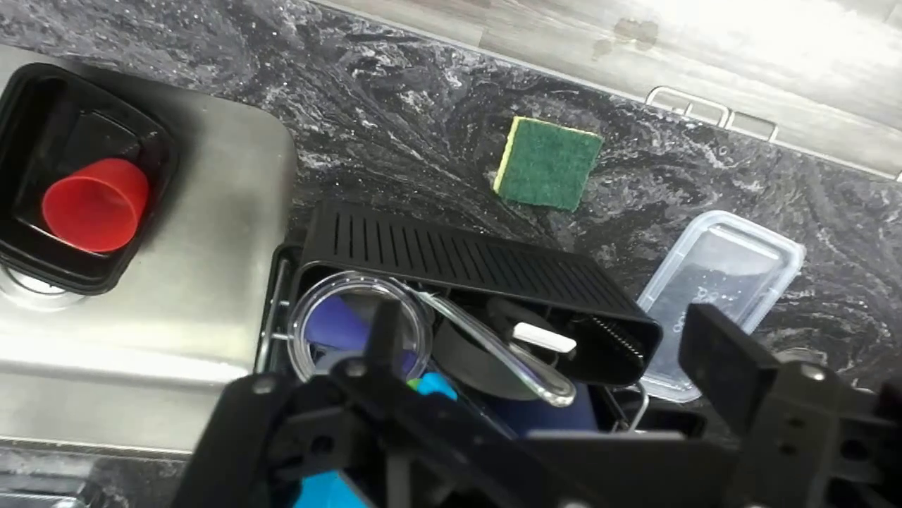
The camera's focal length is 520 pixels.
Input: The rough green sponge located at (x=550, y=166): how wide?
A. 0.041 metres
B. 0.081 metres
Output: B
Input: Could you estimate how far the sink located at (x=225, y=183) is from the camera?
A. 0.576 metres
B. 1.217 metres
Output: A
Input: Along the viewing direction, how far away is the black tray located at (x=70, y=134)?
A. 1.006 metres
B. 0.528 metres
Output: B
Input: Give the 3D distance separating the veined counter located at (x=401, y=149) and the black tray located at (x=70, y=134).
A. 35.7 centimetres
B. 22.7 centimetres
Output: A
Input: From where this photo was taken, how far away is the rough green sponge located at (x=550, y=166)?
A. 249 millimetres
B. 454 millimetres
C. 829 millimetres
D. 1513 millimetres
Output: B
